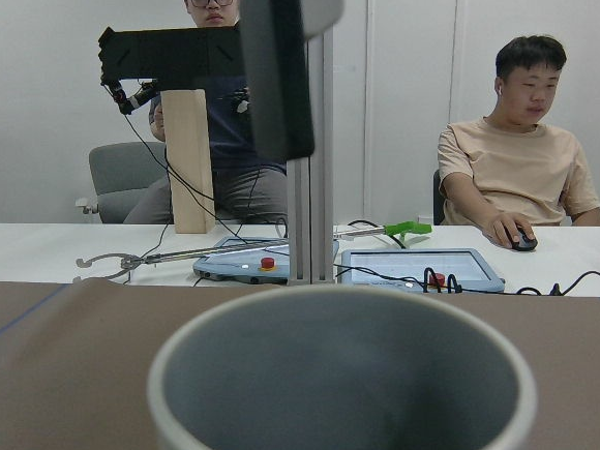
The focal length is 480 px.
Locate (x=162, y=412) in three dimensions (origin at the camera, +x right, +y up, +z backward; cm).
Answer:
(-2.7, -3.7, -9.3)

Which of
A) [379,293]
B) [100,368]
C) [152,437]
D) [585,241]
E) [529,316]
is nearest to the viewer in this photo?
[379,293]

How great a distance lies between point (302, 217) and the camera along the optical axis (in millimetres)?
658

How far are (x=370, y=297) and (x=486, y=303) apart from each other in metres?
0.57

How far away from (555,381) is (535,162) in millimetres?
1250

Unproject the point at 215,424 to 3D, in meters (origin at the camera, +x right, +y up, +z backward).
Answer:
(-0.022, -0.053, -0.126)

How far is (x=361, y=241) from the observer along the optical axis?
1.19 m

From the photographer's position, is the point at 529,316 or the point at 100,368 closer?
the point at 100,368

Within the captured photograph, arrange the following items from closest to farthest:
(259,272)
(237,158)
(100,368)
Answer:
(100,368) → (259,272) → (237,158)

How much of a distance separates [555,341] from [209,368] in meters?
0.55

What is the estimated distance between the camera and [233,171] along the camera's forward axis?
5.316 ft

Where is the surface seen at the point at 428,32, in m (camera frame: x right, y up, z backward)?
(0.631, 0.944, -2.364)

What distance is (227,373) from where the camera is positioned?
129 millimetres

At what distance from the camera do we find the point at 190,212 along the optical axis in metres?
1.34

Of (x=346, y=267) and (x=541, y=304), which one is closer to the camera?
(x=541, y=304)

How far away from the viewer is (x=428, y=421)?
0.14 meters

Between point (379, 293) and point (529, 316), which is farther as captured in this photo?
point (529, 316)

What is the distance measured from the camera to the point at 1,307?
67.8 cm

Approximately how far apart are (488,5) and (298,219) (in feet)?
7.08

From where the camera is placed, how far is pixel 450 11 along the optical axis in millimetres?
2332

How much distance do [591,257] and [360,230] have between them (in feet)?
1.74

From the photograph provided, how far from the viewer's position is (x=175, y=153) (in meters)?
1.30

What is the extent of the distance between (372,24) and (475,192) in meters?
1.27
